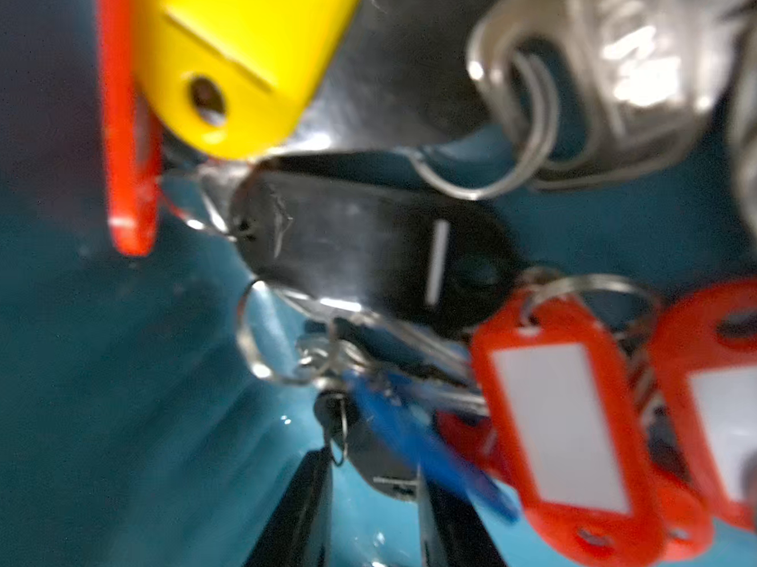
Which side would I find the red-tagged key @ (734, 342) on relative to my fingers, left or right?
right
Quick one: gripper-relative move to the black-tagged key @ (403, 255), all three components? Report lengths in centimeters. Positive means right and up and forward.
0, 6, -1
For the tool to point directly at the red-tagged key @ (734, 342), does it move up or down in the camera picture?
up
